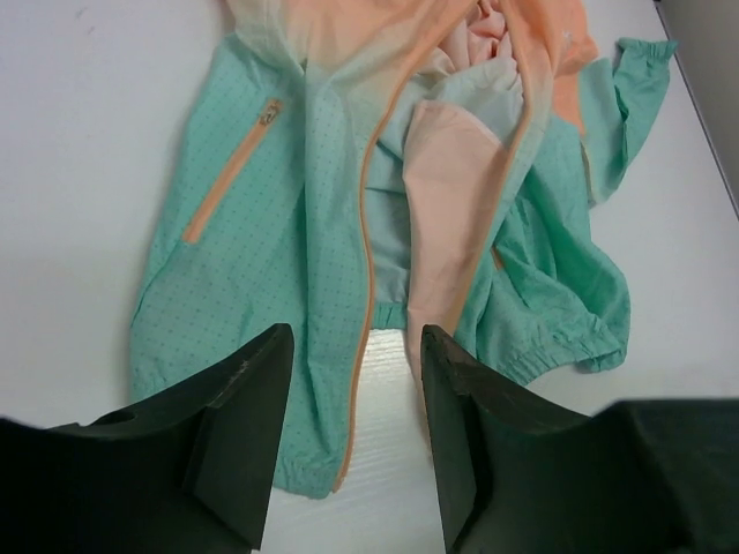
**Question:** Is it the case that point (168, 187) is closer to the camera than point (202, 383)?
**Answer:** No

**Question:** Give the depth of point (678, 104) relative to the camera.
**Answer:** It's roughly 597 mm from the lens.

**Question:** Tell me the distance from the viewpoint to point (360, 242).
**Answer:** About 353 mm from the camera.

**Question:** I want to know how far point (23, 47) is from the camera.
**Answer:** About 320 mm from the camera.

